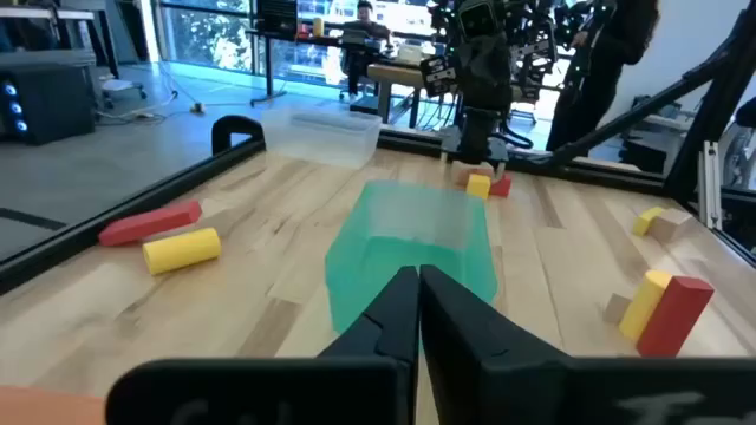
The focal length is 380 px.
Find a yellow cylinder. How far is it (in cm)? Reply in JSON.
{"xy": [180, 252], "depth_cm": 34.5}
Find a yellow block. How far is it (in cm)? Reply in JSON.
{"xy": [650, 293], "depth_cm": 31.5}
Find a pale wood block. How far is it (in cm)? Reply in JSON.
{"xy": [618, 305], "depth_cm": 34.8}
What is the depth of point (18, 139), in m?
2.793
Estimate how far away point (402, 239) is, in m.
0.448
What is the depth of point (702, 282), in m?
0.291
